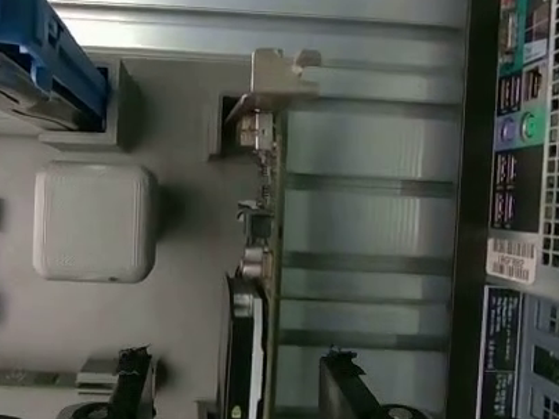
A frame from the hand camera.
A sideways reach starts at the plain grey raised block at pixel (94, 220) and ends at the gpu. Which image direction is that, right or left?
right

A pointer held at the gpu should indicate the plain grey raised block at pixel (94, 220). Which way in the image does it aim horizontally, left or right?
left

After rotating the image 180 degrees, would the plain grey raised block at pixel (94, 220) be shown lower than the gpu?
yes

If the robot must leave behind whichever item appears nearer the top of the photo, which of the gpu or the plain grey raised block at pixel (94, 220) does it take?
the gpu

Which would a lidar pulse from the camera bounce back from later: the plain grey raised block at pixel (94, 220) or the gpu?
the gpu

